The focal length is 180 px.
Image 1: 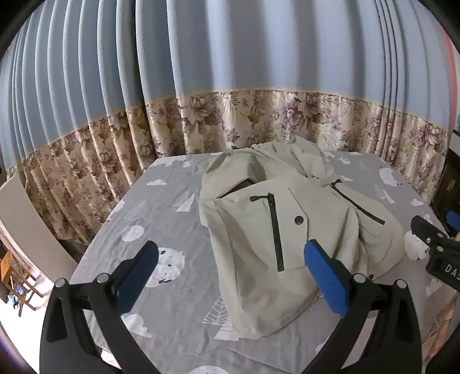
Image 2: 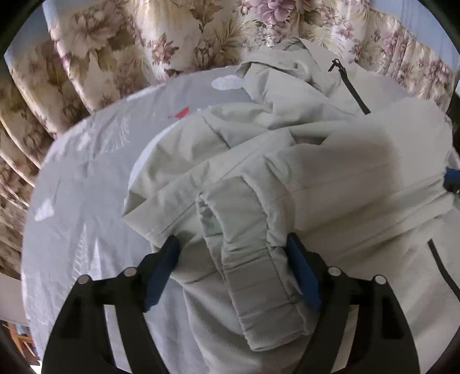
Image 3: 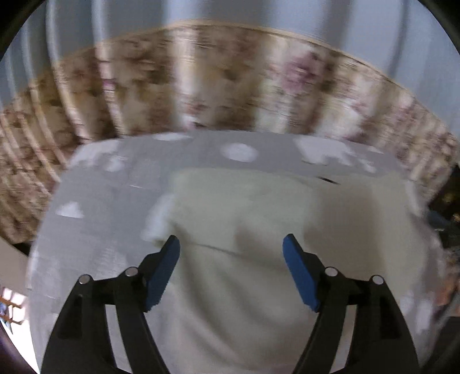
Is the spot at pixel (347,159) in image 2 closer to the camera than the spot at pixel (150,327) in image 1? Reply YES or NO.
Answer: YES
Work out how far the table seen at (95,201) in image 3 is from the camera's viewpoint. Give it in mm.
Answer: 254
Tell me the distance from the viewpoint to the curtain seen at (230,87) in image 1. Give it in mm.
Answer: 573
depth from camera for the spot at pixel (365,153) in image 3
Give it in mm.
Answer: 397
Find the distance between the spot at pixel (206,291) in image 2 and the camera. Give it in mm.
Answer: 90
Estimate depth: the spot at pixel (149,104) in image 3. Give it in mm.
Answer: 398
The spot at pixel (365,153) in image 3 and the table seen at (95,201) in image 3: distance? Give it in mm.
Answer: 669
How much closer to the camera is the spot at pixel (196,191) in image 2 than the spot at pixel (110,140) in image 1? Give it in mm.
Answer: 608
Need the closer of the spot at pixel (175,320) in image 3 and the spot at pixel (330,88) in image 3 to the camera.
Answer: spot at pixel (175,320) in image 3
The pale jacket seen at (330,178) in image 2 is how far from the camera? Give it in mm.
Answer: 97
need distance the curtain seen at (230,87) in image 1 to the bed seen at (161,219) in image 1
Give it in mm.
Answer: 508
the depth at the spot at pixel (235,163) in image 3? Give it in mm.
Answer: 330
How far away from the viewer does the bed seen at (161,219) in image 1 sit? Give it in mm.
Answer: 408
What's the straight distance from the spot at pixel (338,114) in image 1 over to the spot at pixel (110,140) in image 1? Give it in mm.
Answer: 1088
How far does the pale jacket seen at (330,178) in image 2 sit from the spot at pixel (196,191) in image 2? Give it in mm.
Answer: 86
